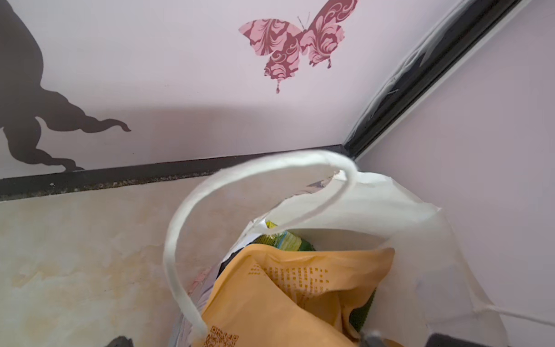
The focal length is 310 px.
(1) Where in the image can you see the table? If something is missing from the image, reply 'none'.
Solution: none
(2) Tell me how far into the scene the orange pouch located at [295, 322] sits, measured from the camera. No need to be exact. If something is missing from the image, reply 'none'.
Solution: I'd say 191 millimetres.
